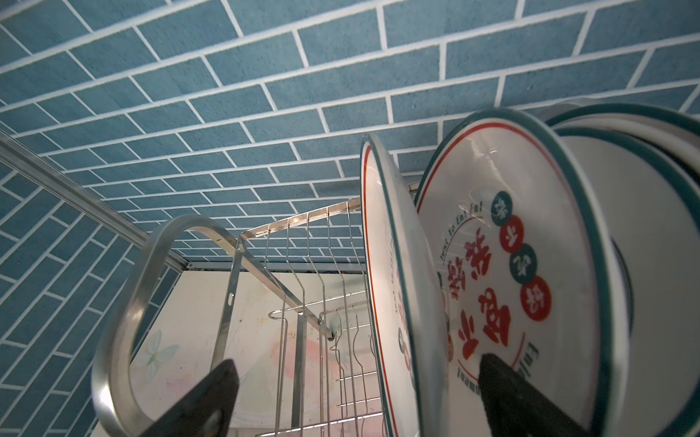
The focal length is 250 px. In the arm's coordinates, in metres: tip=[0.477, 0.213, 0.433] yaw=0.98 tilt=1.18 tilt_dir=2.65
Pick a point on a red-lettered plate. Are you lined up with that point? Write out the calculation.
Red-lettered plate: pixel (511, 246)
Spot straight below the gripper: (391, 408)
Offset right in the picture ≈ 0.080 m
Offset up in the picture ≈ 0.055 m
Picture right, in the arm's axes = (cos(yaw), sin(yaw)) = (cos(0.98), sin(0.98)) = (0.557, 0.830)
Picture up, in the arm's axes = (-sin(yaw), cos(yaw)) = (-0.830, 0.557)
Move = offset right × picture right + offset up × picture up = 0.080 × (0.557, 0.830) + 0.055 × (-0.830, 0.557) = (-0.001, 0.097) m
New position = tip + move = (0.477, 0.213) + (-0.001, 0.097) = (0.476, 0.310) m
Distance to move = √((-0.001)² + 0.097²) = 0.097 m
Lined up (within 0.02 m)? 0.097 ≥ 0.02, so no
